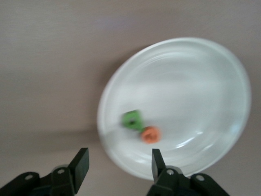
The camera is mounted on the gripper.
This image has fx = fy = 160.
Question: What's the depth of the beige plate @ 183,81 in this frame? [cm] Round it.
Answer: 21 cm.

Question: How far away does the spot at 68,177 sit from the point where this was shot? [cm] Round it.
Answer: 11 cm.

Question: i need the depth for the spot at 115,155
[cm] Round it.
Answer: 21 cm.

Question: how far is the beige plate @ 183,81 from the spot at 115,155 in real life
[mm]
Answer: 133 mm.

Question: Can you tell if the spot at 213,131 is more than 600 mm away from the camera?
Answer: No.

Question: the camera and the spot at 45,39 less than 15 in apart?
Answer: Yes.

